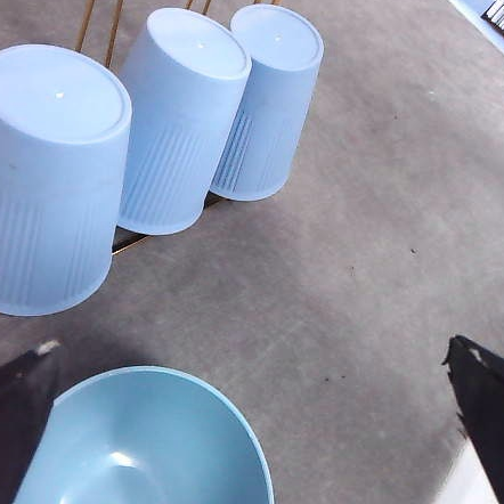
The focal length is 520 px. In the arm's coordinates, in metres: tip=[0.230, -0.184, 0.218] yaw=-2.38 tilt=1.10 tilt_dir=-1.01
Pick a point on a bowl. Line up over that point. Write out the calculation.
Bowl: at (156, 435)
Going straight down, the gripper lands: below the picture
Error right in the picture ≈ 0.012 m
Error up in the picture ≈ 0.040 m
Picture right, in the arm's axes = (cos(yaw), sin(yaw)) = (cos(-2.38), sin(-2.38)) = (-0.724, -0.690)
Picture up, in the arm's axes = (-sin(yaw), cos(yaw)) = (0.690, -0.724)
Move = error right · picture right + error up · picture up = 0.012 · (-0.724, -0.690) + 0.040 · (0.690, -0.724) = (0.019, -0.037) m
New position = tip + move = (0.230, -0.184) + (0.019, -0.037) = (0.249, -0.221) m
Length of the move = √(0.019² + (-0.037)²) = 0.042 m
Lined up before moving (within 0.02 m)? 0.042 ≥ 0.02, so no
